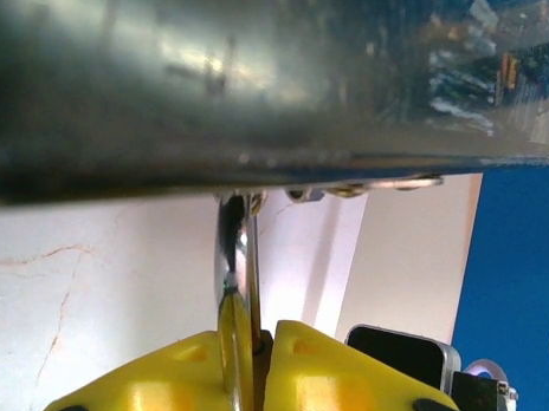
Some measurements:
Q: How far away does point <129, 41> sit from the point where this was shot? Roughly is fine.
A: Close to 4 centimetres.
Q: how far away is point <464, 354> from the camera in this shot
Roughly is fine.
A: The camera is 60 centimetres from point <464, 354>.
Q: Point <381, 53> — depth? Roughly is fine.
A: Approximately 6 centimetres.
Q: Distance between point <389, 1> and point <307, 391> please
Roughly is fine.
A: About 6 centimetres apart.
